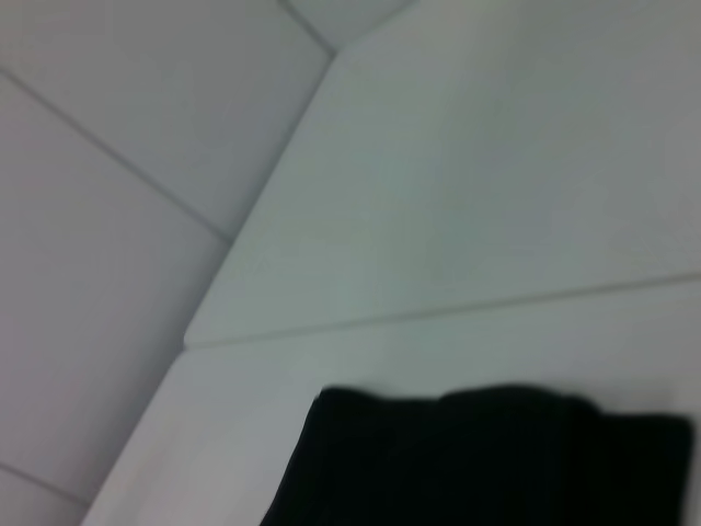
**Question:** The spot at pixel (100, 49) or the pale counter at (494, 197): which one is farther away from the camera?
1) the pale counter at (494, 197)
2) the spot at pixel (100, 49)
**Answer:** 2

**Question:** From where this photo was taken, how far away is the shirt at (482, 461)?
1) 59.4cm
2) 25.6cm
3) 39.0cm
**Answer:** 3

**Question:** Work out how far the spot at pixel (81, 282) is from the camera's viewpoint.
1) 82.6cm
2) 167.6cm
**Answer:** 1

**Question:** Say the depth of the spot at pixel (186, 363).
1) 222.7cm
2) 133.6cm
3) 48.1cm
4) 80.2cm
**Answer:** 4

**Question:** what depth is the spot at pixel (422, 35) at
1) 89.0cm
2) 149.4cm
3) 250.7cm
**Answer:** 1

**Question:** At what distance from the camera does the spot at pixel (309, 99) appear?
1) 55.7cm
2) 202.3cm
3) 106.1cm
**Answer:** 3

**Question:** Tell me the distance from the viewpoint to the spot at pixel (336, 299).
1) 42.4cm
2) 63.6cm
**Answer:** 2

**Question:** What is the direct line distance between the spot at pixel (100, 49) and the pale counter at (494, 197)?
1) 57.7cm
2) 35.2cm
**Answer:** 1

